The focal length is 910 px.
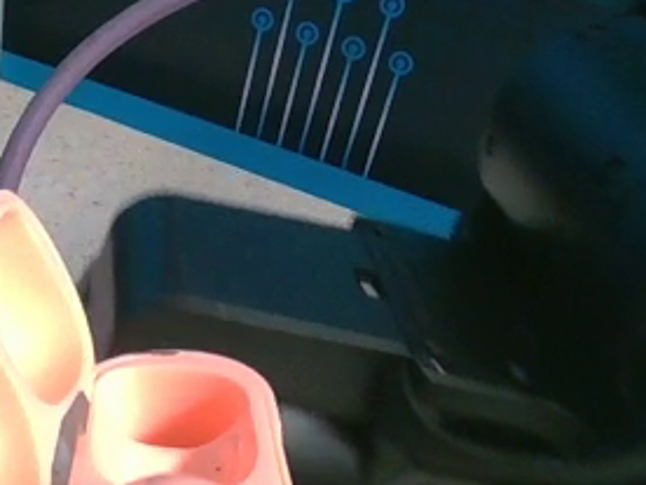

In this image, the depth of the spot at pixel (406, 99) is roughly 69.8 centimeters.
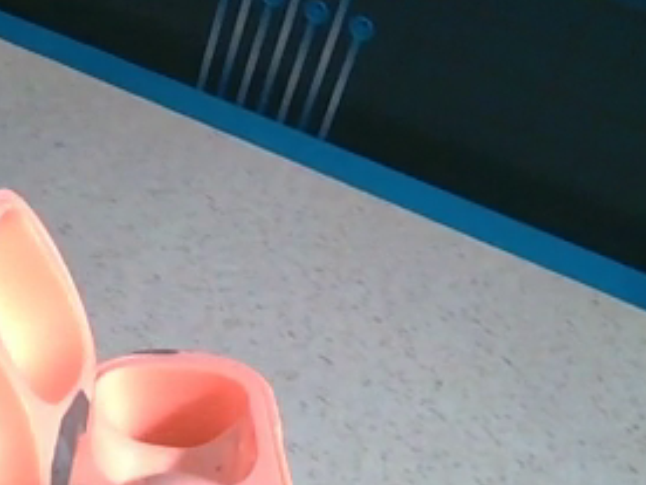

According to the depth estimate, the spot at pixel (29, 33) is 76.8 centimeters from the camera.
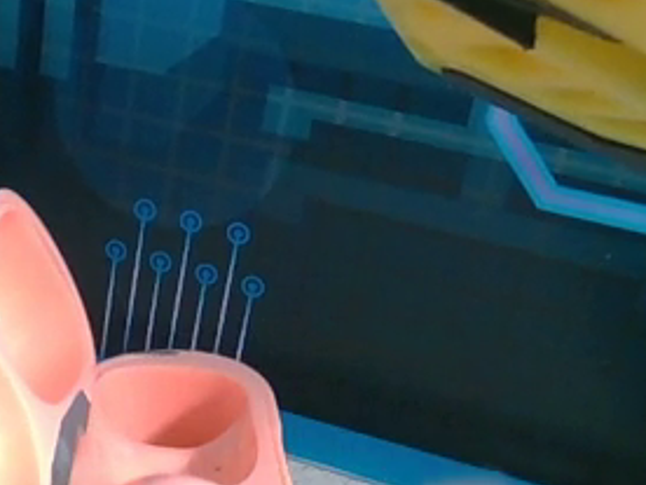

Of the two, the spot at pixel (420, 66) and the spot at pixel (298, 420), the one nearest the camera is the spot at pixel (420, 66).
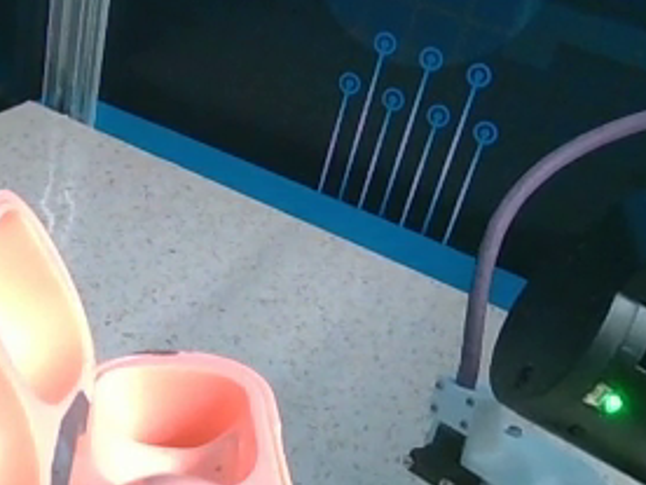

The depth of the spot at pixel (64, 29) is 78.0 centimeters.
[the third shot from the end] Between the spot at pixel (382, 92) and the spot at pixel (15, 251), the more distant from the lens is the spot at pixel (382, 92).
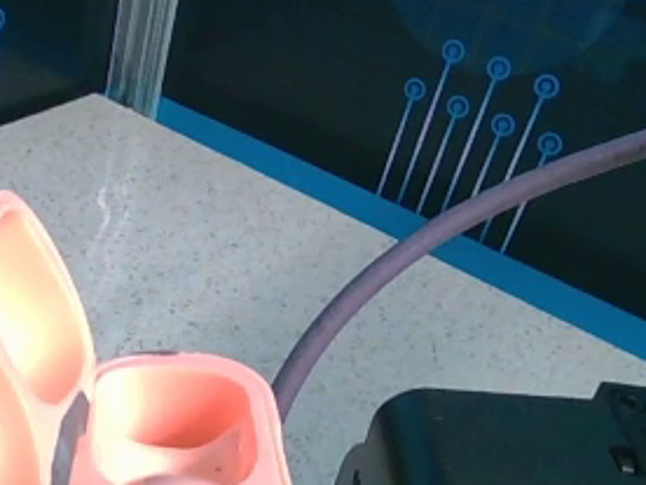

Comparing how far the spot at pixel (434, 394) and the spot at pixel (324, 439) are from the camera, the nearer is the spot at pixel (434, 394).
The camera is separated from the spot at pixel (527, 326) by 65.7 centimeters.
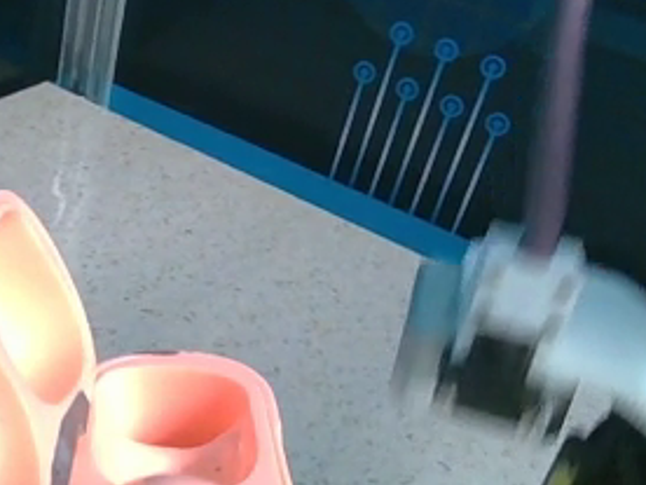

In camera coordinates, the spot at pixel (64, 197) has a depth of 63.5 centimeters.
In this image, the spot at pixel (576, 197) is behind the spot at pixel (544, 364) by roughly 50.5 centimeters.
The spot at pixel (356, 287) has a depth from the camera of 63.9 centimeters.
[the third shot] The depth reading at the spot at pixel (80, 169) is 67.4 centimeters.
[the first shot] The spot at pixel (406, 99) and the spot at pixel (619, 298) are 55.8 centimeters apart.
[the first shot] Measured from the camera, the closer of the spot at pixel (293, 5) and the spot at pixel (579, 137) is the spot at pixel (579, 137).
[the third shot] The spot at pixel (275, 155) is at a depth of 64.9 centimeters.
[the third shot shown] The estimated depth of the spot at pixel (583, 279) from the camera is 64.8 centimeters.
